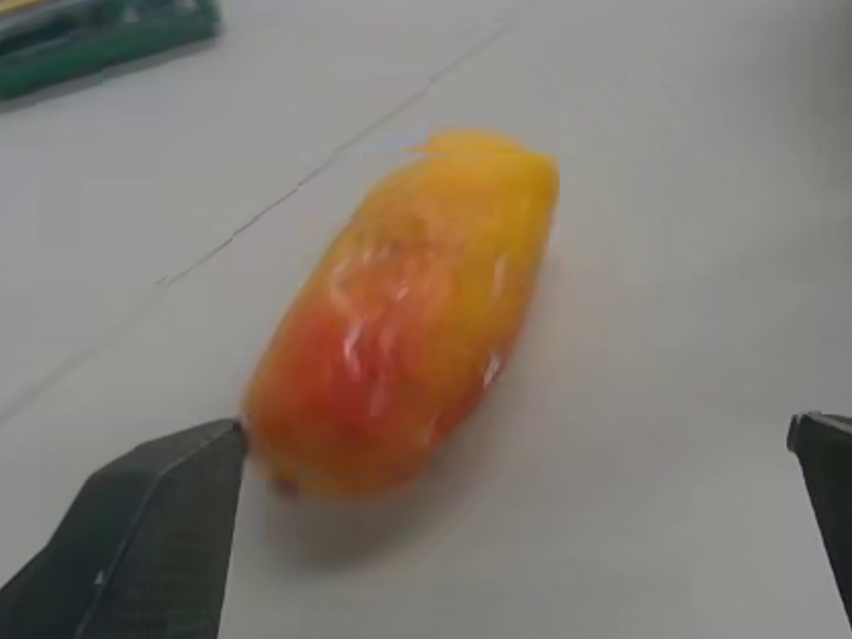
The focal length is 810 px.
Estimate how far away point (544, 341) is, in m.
0.227
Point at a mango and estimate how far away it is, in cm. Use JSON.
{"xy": [399, 331], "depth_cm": 18.2}
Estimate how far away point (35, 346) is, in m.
0.265
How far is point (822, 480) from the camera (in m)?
0.095
